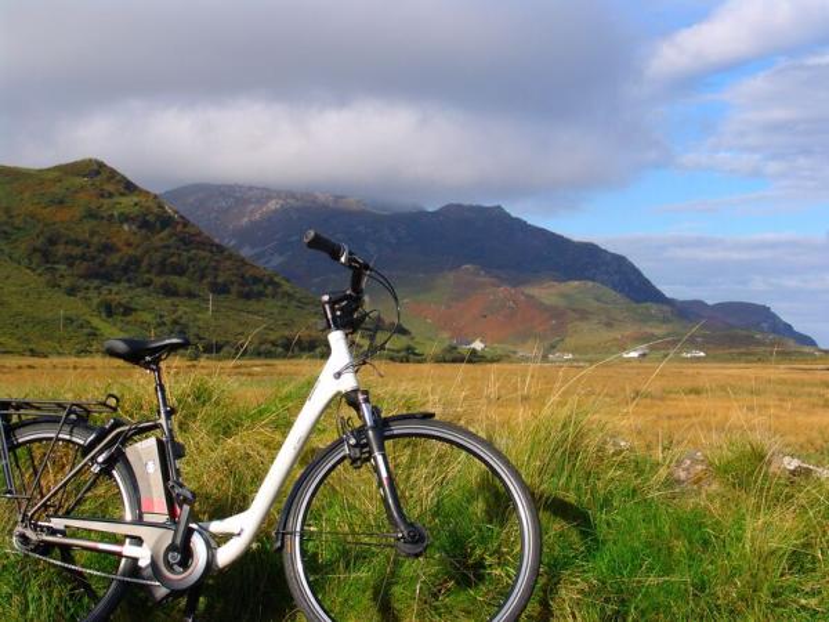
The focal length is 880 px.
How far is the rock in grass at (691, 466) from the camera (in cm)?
659.4
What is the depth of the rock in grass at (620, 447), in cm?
644.1
